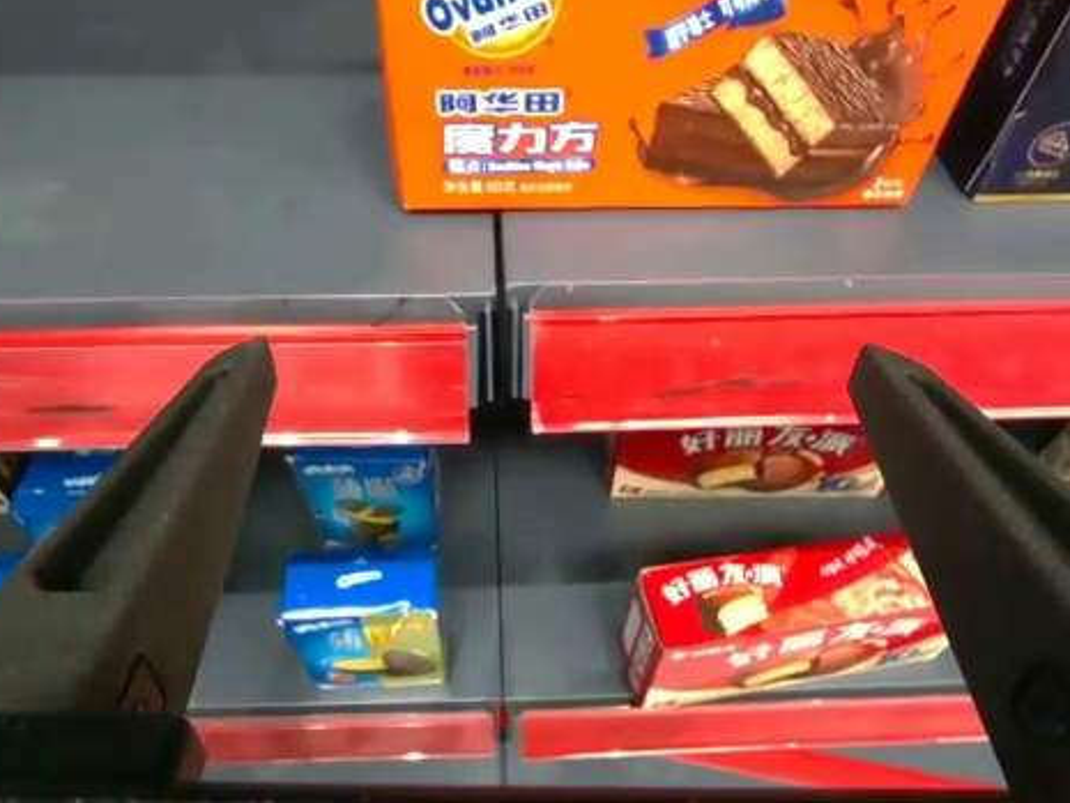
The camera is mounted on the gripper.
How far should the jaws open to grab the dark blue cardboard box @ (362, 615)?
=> 9.6 centimeters.
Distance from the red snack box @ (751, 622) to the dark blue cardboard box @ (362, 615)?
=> 24.2 centimeters.
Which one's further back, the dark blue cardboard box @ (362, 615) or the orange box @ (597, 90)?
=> The dark blue cardboard box.
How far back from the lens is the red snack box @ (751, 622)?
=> 47.0 centimeters.
